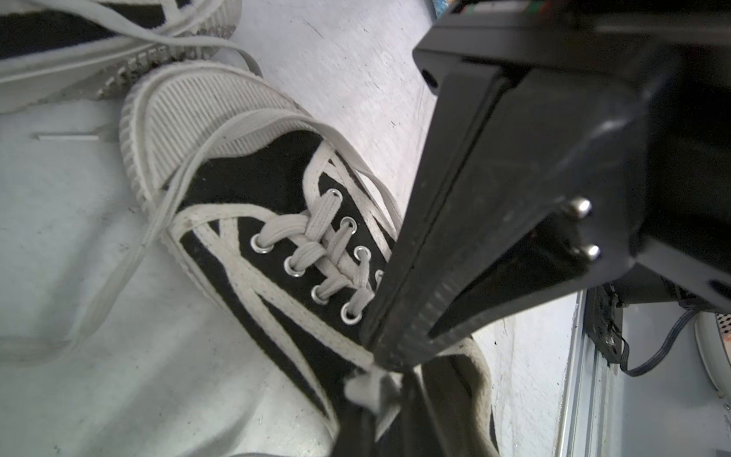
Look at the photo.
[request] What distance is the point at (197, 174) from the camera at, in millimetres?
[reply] The camera is 111 mm from the point at (197, 174).
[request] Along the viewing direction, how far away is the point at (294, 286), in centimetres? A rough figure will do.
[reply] Depth: 11 cm.
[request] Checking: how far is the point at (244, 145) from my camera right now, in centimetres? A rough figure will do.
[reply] That's 13 cm.
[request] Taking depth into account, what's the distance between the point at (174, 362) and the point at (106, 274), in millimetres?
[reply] That's roughly 42 mm.
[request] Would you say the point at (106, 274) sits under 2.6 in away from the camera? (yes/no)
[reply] no
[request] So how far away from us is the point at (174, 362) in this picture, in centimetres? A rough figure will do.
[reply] Roughly 12 cm.
